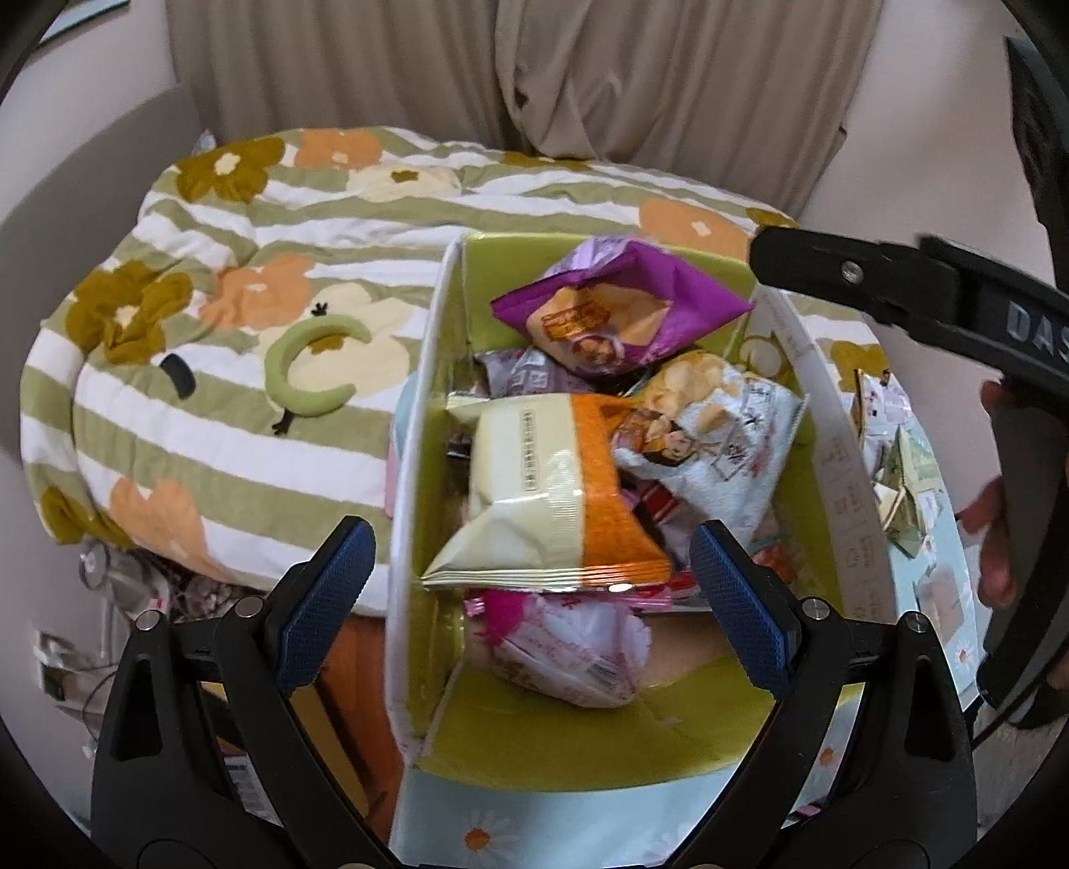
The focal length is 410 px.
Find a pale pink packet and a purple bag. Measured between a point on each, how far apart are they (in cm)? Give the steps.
Pale pink packet: pixel (576, 650), depth ≈ 17.8 cm
Purple bag: pixel (621, 303), depth ≈ 23.3 cm
Gap across the image ≈ 18.4 cm
Depth gap = 23.3 − 17.8 = 5.5 cm
Distance = √(gap across the image² + depth gap²) = √(18.4² + 5.5²) = 19.2 cm
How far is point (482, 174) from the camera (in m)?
0.94
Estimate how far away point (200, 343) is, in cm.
55.7
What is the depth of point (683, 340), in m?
0.24
